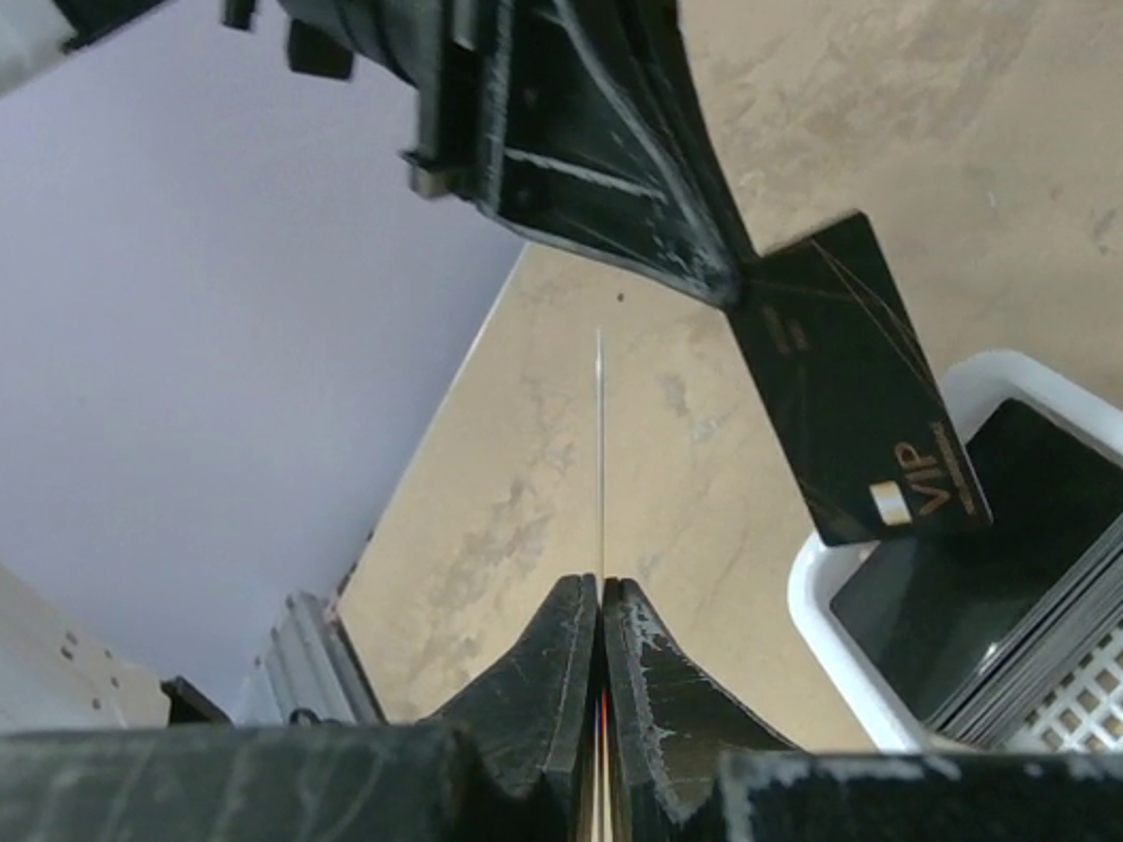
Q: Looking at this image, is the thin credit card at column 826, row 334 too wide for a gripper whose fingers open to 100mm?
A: No.
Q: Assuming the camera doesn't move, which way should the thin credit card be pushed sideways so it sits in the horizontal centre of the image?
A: Left.
